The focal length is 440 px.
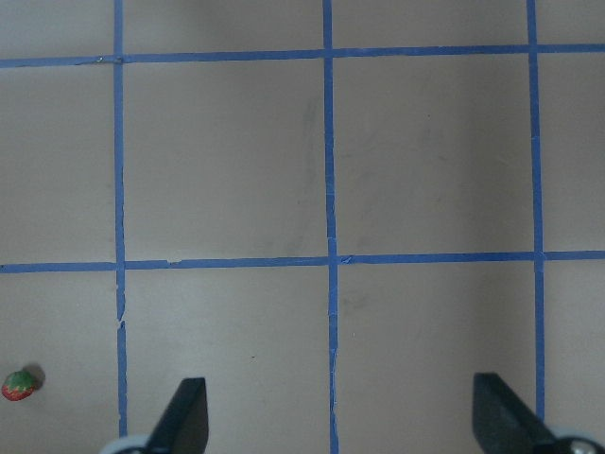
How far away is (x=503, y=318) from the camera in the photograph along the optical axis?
0.50 m

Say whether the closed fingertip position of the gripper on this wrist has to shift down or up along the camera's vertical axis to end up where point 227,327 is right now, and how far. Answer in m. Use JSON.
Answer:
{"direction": "down", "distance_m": 0.057}

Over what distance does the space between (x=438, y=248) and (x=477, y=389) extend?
1.239 feet

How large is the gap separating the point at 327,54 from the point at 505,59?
0.669ft

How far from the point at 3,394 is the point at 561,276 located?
2.167 feet

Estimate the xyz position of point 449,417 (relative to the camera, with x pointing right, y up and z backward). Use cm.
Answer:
(16.8, -21.8, -50.5)

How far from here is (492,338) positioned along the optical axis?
0.50 meters

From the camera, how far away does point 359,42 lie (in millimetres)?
503

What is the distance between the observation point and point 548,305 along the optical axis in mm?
504

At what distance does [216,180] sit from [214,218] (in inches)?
1.76

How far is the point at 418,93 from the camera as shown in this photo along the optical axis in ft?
1.65

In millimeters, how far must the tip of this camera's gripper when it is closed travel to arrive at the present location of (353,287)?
347

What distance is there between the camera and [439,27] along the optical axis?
19.79 inches

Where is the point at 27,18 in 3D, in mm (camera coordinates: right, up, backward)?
(-319, 243, -504)

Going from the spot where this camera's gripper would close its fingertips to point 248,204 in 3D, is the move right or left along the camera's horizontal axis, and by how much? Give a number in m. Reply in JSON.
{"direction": "left", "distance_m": 0.076}

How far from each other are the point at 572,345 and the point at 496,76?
1.057 ft

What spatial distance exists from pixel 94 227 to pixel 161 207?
0.265ft

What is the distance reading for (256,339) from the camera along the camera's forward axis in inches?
19.88

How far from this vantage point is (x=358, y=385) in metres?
0.51

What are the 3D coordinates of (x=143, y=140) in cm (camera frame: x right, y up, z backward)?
(-18.5, 10.1, -50.4)

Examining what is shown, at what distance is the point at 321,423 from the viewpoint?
1.658 ft

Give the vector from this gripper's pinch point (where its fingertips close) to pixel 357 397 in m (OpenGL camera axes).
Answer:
(0.050, -0.137, -0.344)
